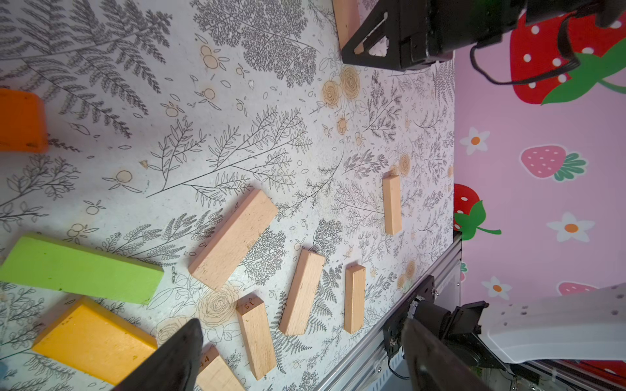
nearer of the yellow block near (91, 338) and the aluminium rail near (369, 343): yellow block
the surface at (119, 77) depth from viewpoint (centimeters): 14.5
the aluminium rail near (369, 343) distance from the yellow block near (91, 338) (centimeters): 37.1
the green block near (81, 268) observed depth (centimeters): 13.6
